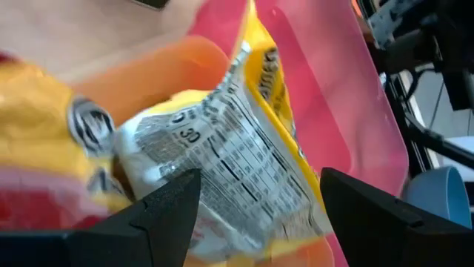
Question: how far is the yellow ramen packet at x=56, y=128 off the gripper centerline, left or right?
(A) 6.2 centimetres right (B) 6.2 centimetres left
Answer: (B) 6.2 centimetres left

